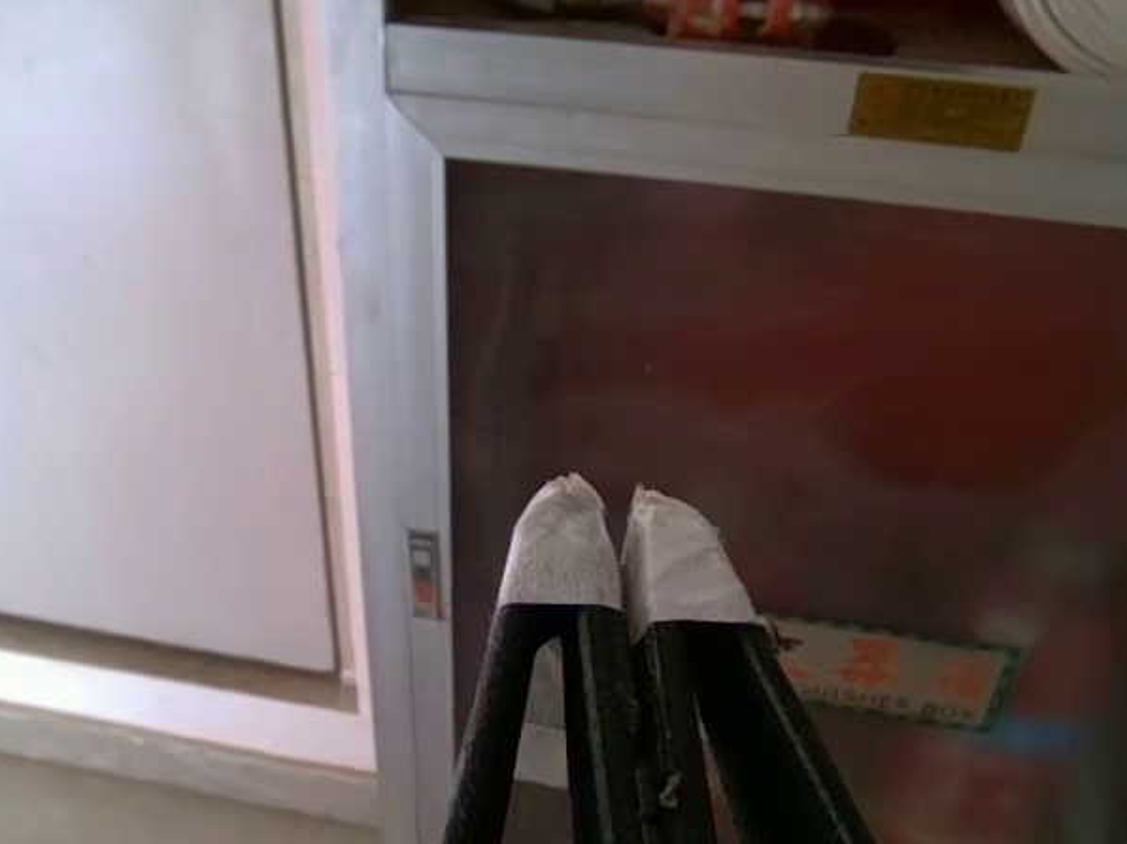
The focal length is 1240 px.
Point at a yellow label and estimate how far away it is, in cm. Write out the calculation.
Location: (912, 106)
Edges: (854, 101), (1028, 121)
Apparent span = √((1028 - 854)² + (121 - 101)²) = 175 px
True span ≈ 9.2 cm
Depth = focal length × true span / apparent span = 1240 × 9.2 / 175 = 65.2 cm
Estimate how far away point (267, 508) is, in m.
1.240
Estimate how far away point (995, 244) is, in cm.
70.1
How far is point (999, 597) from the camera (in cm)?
85.2
